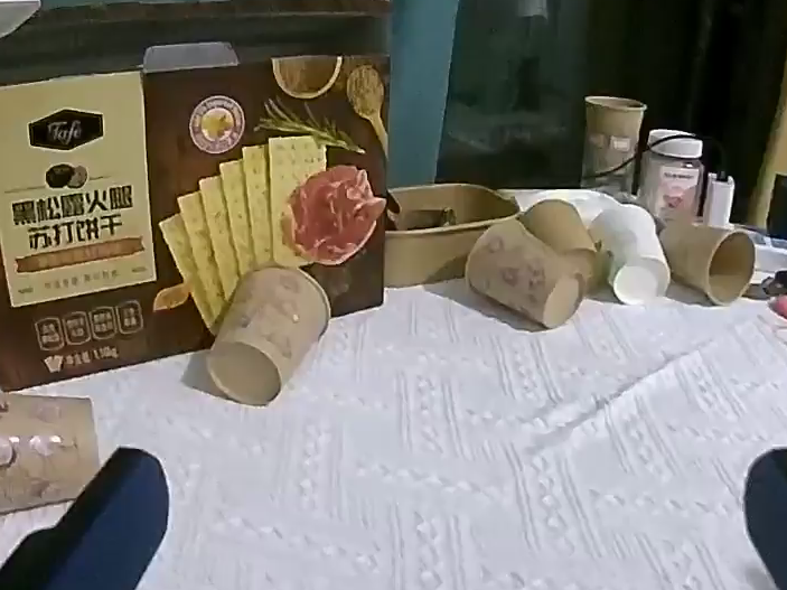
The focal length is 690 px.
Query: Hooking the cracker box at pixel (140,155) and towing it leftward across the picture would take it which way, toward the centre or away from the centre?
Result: away from the centre
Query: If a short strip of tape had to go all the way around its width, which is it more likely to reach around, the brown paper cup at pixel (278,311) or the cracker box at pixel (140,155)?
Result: the brown paper cup
